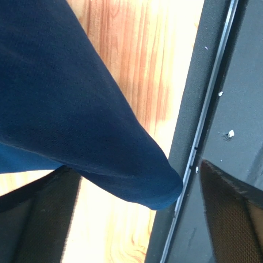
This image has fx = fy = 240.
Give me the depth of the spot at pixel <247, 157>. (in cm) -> 20.3cm.
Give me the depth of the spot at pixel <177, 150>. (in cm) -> 19.8cm.
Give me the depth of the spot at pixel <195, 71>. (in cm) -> 16.4cm.
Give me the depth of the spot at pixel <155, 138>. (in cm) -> 18.9cm.
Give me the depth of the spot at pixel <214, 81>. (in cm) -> 16.9cm.
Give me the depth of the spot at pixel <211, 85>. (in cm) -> 17.0cm.
